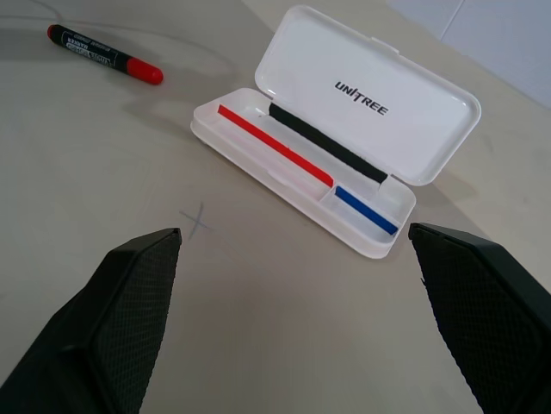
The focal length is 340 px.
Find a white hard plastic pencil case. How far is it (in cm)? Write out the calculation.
Location: (349, 122)
Endpoints: (259, 66), (428, 182)
Span in the image = sqrt((428 - 259)^2 + (182 - 66)^2) = 205 px
True span ≈ 19.3 cm
Depth = focal length * true span / span in the image = 340 * 19.3 / 205 = 32.0 cm
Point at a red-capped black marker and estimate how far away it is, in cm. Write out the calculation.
Location: (62, 36)
Endpoints: (47, 30), (162, 79)
Span in the image = sqrt((162 - 47)^2 + (79 - 30)^2) = 125 px
True span ≈ 12.6 cm
Depth = focal length * true span / span in the image = 340 * 12.6 / 125 = 34.3 cm
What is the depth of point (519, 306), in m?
0.06
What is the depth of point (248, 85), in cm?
39.4
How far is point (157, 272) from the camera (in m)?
0.08
